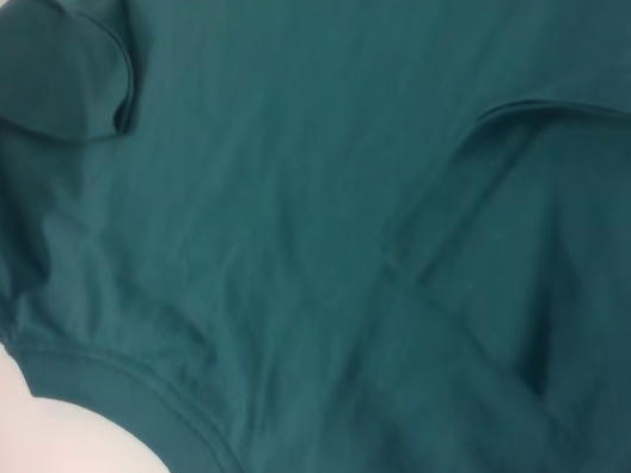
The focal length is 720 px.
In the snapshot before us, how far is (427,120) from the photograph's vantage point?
27.1cm

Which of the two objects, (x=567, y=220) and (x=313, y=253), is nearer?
(x=567, y=220)

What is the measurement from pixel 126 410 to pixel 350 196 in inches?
5.70

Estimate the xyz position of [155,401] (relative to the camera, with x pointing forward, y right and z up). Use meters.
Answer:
(0.321, -0.069, -0.072)

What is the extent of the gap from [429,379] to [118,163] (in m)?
0.214

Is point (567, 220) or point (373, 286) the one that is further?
point (373, 286)

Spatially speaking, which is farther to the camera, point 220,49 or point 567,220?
point 220,49

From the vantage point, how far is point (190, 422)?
306mm

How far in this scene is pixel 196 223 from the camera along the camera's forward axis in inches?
13.08

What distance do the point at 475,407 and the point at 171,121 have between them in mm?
213

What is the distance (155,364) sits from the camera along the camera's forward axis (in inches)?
12.80

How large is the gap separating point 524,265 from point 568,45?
77mm

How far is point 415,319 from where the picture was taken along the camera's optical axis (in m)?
0.251

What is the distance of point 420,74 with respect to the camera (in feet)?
0.913

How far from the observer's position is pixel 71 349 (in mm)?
364

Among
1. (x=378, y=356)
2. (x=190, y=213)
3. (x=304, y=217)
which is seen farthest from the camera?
(x=190, y=213)

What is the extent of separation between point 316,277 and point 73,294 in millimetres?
151

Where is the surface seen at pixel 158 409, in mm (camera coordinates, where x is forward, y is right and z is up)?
(319, -68, -75)

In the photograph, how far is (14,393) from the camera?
388mm

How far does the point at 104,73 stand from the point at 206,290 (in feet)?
0.510

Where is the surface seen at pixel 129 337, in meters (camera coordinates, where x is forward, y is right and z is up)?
(0.339, -0.085, -0.047)

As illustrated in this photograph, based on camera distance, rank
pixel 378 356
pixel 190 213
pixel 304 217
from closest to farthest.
pixel 378 356 < pixel 304 217 < pixel 190 213

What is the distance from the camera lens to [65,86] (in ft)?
1.362
